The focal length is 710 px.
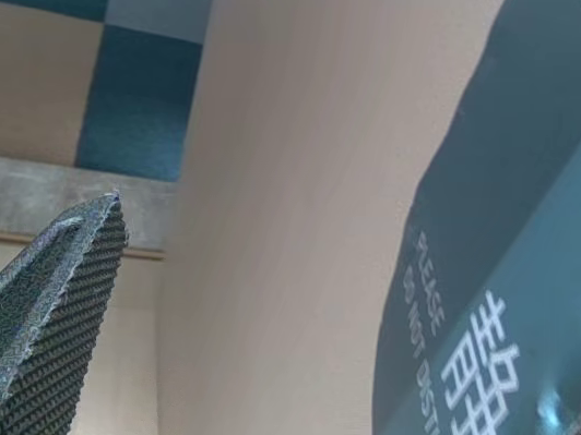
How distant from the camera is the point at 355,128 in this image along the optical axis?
0.390 m

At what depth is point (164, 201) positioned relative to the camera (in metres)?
1.463

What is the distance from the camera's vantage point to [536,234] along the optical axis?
0.377 ft

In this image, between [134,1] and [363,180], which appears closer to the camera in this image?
[363,180]

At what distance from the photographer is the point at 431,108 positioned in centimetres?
29.9

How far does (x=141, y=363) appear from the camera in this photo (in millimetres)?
1155

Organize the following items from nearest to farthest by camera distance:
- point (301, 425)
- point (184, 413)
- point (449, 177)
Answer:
1. point (449, 177)
2. point (301, 425)
3. point (184, 413)

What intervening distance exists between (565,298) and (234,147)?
645 millimetres

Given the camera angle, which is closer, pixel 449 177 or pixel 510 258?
pixel 510 258

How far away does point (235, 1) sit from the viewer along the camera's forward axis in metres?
0.839

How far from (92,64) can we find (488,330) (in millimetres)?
1817

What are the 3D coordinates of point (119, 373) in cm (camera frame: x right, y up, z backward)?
(-27.2, -25.1, -113.3)

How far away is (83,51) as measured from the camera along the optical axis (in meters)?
1.860

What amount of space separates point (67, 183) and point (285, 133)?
3.292 ft

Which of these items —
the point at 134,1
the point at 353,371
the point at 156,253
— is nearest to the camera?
the point at 353,371

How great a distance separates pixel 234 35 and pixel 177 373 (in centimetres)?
45.4

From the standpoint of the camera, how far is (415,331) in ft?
0.528

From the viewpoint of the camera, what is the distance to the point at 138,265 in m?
1.313

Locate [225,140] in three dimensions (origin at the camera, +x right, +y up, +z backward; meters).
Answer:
(-0.071, 0.086, -0.802)

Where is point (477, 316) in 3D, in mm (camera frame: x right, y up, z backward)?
(36, -19, -131)

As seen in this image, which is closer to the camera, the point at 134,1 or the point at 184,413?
the point at 184,413

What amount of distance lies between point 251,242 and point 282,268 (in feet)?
0.360
